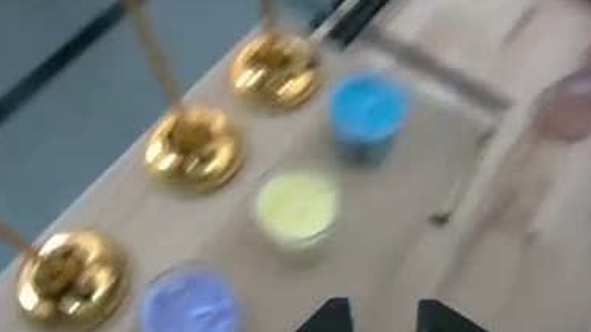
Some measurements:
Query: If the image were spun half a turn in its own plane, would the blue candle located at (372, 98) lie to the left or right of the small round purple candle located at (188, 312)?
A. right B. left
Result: B
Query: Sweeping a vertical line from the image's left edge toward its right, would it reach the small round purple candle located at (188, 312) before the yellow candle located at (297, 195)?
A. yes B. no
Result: A
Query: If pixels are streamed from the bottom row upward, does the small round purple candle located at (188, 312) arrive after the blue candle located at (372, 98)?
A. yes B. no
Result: B
